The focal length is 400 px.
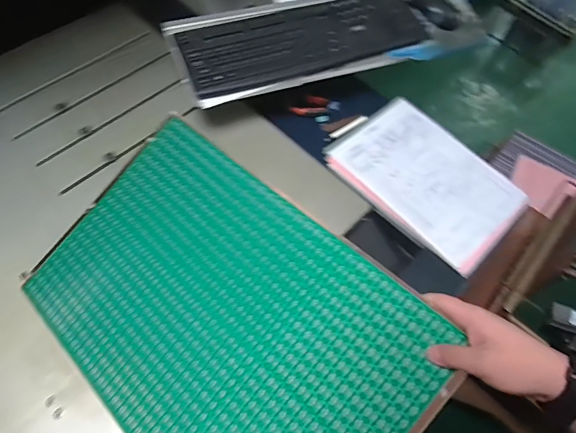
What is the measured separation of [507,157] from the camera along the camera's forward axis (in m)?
1.406

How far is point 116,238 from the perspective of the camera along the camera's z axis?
1.846ft

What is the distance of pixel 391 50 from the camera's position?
0.736 m

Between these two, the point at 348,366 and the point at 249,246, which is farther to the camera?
the point at 249,246

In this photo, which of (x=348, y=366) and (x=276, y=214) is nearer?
(x=348, y=366)

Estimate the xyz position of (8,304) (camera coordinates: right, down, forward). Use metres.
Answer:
(-0.396, 0.125, 0.565)

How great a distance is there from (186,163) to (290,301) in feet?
0.842

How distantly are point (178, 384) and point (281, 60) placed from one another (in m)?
0.533

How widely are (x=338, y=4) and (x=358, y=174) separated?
0.328m

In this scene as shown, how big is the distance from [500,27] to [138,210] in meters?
2.623

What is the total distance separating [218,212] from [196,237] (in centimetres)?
4.5

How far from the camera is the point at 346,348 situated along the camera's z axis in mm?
435

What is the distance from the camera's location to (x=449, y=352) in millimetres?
380

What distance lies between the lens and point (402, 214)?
67.3cm

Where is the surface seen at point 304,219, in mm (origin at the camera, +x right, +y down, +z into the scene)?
(20, 4, 487)

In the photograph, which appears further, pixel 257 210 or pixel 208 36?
pixel 208 36

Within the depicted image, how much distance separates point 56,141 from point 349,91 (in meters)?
0.560

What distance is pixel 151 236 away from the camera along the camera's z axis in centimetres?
55.4

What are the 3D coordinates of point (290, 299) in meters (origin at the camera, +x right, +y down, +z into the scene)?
(0.003, 0.098, 0.470)

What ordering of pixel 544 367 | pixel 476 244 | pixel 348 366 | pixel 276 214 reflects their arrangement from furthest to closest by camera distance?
pixel 476 244 > pixel 276 214 > pixel 348 366 > pixel 544 367

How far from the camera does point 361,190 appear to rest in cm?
69.3

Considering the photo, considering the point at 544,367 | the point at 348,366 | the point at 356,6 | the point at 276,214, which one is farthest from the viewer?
the point at 356,6

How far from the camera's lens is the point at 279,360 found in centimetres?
45.4
